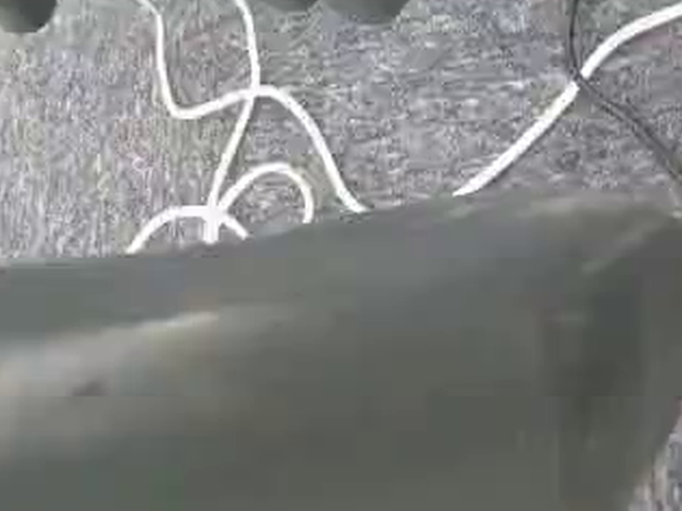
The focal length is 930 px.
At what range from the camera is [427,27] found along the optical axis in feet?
2.250

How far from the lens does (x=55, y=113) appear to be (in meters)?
0.905

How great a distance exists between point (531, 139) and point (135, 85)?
0.389 metres

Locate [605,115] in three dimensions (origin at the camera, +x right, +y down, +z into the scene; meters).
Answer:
(0.156, -0.087, 0.605)

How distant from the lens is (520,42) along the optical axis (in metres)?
0.646

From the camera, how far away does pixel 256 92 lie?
0.766 meters

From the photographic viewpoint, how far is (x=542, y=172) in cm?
62.1

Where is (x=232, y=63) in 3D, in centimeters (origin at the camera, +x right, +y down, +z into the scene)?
(-9.3, -16.4, 78.6)

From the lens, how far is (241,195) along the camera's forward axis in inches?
29.91

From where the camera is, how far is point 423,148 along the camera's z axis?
673 millimetres

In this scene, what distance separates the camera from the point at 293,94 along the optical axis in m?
0.747

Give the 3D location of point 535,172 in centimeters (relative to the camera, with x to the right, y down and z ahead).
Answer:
(11.9, -5.4, 62.3)

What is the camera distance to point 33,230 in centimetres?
89.0

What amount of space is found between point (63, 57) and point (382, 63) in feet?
1.241
